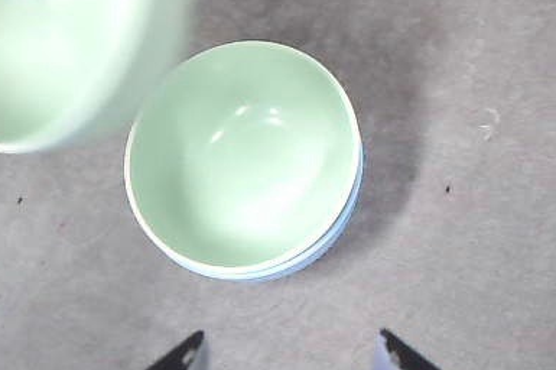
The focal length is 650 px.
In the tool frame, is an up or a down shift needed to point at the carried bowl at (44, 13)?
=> up
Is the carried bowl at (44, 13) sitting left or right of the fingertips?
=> left
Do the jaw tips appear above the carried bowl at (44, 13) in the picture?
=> no
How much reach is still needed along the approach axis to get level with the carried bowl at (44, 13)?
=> about 27 centimetres
